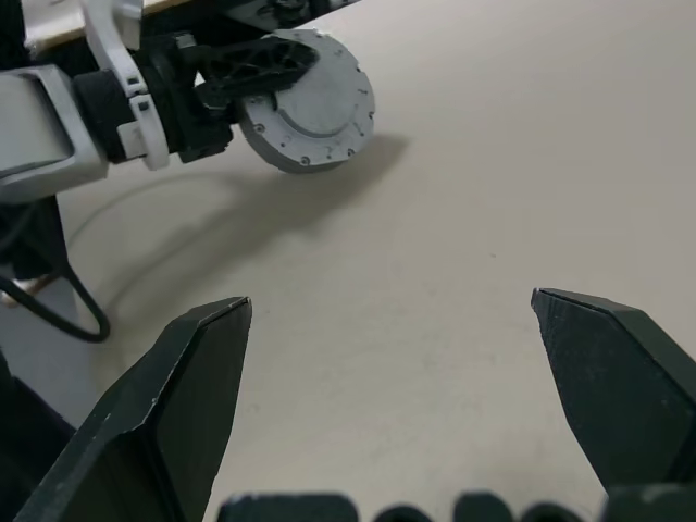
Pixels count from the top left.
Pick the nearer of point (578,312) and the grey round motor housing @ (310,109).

Point (578,312).

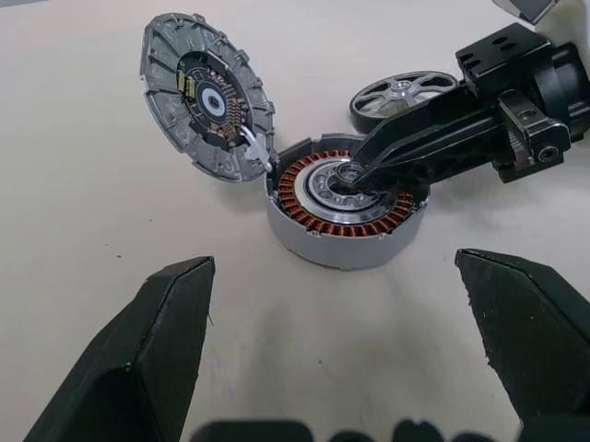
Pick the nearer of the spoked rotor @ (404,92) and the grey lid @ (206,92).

The grey lid.

